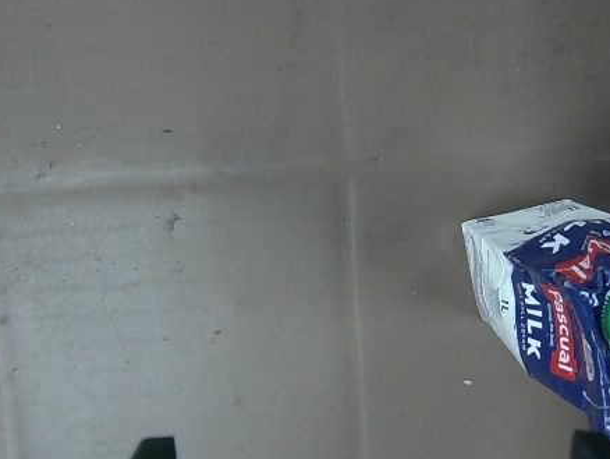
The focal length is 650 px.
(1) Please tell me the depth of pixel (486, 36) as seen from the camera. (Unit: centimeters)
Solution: Depth: 42.2 cm.
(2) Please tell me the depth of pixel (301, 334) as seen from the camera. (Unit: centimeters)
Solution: Pixel (301, 334) sits about 45.4 cm away.
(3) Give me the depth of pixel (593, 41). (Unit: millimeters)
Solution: 420 mm from the camera.
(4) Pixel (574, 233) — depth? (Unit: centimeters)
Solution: It's about 30.3 cm away.
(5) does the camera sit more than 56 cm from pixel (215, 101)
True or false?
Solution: False
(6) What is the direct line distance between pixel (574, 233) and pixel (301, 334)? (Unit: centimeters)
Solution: I get 21.1 cm.
